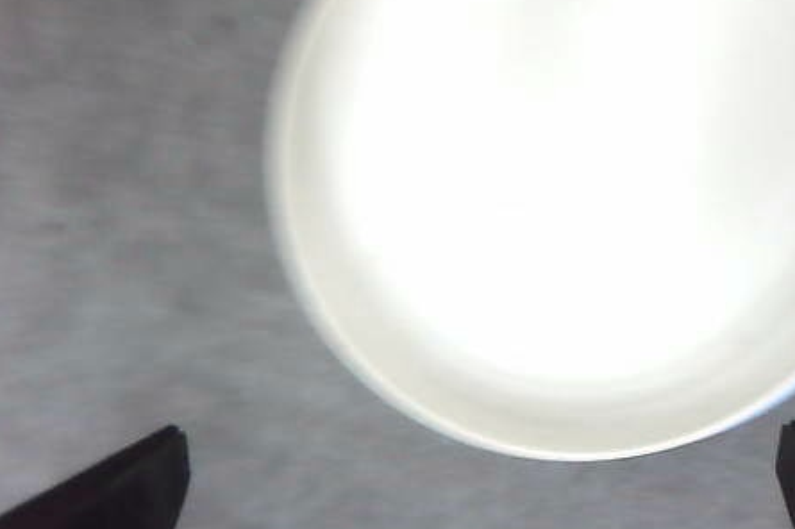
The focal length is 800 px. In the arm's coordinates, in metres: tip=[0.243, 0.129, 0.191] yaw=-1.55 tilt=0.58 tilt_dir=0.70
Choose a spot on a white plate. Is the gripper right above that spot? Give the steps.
White plate: pixel (601, 142)
Going straight down, the gripper lands at: (663, 377)
Offset right in the picture ≈ -0.021 m
Offset up in the picture ≈ 0.082 m
Picture right, in the arm's axes = (cos(yaw), sin(yaw)) = (cos(-1.55), sin(-1.55)) = (0.021, -1.000)
Picture up, in the arm's axes = (-sin(yaw), cos(yaw)) = (1.000, 0.021)
Move = offset right * picture right + offset up * picture up = -0.021 * (0.021, -1.000) + 0.082 * (1.000, 0.021) = (0.082, 0.023) m
New position = tip + move = (0.243, 0.129) + (0.082, 0.023) = (0.325, 0.152) m
Length of the move = sqrt(0.082^2 + 0.023^2) = 0.085 m
Lined up (within 0.02 m)? 0.085 >= 0.02, so no
